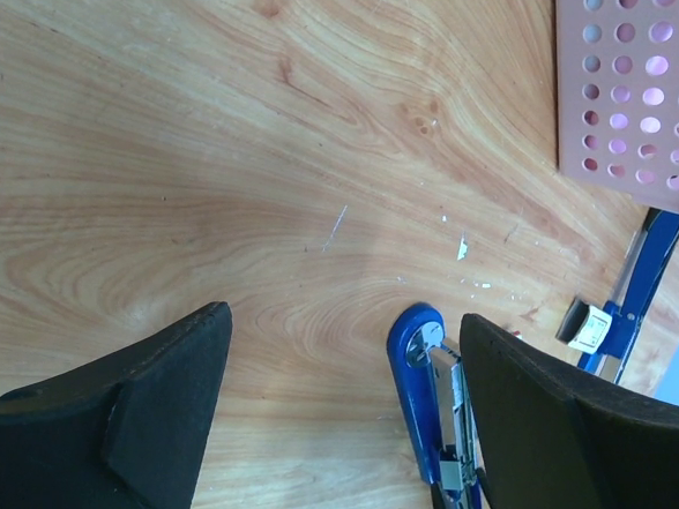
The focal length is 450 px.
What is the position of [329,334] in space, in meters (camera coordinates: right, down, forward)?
(-0.005, 0.038, 0.213)

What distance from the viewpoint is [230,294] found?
174mm

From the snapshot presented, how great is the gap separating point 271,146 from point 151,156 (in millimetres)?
42

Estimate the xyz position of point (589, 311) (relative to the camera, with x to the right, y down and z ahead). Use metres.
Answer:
(0.205, 0.046, 0.363)

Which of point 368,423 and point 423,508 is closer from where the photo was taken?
point 368,423

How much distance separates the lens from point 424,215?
0.742 feet

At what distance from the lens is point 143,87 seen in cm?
13.4

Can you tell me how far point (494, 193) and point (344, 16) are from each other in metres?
0.14

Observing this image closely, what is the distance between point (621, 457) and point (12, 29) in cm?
15.5

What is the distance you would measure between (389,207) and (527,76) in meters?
0.11

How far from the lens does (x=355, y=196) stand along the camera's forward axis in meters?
0.20

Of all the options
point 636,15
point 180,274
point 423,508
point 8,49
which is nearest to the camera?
point 8,49

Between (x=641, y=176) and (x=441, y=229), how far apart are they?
11.5 cm

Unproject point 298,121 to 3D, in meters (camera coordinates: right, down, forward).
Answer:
(-0.015, -0.049, 0.168)

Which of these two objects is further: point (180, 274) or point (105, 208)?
point (180, 274)

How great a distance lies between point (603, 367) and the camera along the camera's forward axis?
1.389ft

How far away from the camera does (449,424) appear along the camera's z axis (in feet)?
0.83

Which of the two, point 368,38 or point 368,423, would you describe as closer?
point 368,38

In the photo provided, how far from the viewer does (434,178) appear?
0.729 ft

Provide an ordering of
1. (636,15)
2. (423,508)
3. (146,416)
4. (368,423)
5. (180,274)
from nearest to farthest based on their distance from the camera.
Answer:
1. (146,416)
2. (180,274)
3. (636,15)
4. (368,423)
5. (423,508)

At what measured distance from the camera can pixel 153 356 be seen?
9.7 centimetres

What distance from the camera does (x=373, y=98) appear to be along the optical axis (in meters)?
0.18

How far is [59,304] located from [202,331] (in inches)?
2.07
